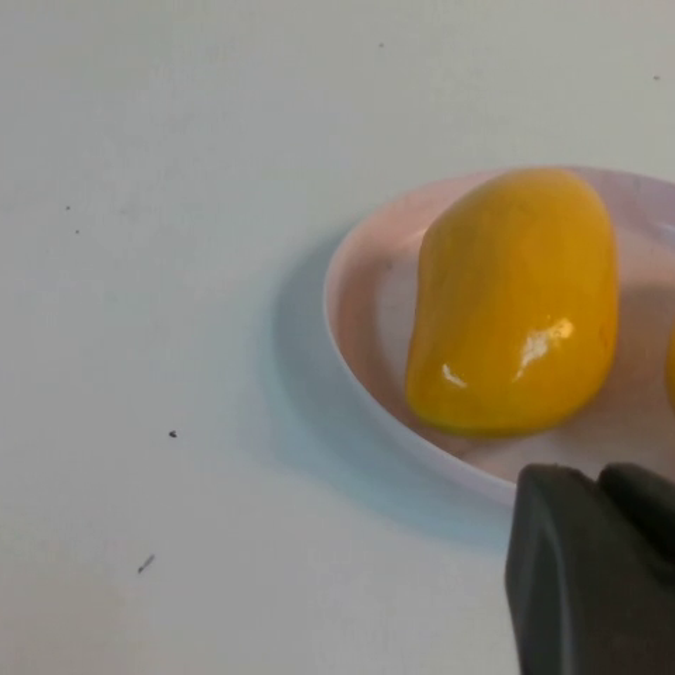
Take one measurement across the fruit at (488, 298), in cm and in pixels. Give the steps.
Actual size ≈ 6.0 cm
Edges: (418, 291), (616, 313)
Size in the image = √((616 − 418)² + (313 − 291)²) = 199 px
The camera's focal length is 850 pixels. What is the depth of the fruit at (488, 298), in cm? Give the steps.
Distance = focal length × actual size / size in the image = 850 × 6.0 / 199 = 25.6 cm
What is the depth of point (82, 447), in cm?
28.1
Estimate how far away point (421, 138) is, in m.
0.425
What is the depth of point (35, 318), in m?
0.329
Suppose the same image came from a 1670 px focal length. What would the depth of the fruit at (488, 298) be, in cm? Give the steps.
Distance = focal length × actual size / size in the image = 1670 × 6.0 / 199 = 50.4 cm
